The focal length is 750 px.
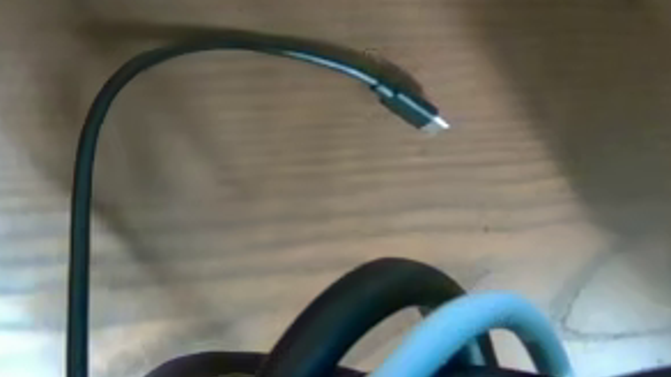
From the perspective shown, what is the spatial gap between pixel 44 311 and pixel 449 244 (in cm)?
15.8

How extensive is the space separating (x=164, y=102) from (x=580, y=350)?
0.782ft

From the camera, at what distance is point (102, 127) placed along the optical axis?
0.215 metres

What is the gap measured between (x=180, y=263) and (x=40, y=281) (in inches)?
1.79

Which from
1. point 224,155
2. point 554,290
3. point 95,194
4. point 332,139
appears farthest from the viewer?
point 554,290

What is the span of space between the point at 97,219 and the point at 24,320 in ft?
0.122

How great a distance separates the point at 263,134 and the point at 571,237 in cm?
16.3

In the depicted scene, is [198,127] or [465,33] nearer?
[198,127]

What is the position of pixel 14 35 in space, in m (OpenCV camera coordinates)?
(-0.089, -0.042, 0.195)

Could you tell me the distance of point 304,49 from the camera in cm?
24.7

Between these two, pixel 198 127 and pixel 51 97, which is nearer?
pixel 51 97

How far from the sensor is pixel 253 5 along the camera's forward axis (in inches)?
9.22

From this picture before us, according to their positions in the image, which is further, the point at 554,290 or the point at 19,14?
the point at 554,290

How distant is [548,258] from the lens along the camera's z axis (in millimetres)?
338

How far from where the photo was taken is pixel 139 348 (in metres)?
0.237

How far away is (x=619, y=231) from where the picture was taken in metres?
0.360

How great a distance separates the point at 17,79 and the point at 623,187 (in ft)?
0.881

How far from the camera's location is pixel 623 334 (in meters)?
0.381

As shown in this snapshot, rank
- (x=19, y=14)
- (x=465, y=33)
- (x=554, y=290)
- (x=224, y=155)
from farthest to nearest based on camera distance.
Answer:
(x=554, y=290) → (x=465, y=33) → (x=224, y=155) → (x=19, y=14)

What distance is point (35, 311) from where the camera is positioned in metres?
0.215

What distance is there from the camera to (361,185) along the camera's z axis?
0.896ft

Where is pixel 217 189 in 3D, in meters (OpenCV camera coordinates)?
(-0.039, 0.000, 0.241)

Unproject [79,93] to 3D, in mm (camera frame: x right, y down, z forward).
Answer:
(-75, -28, 209)
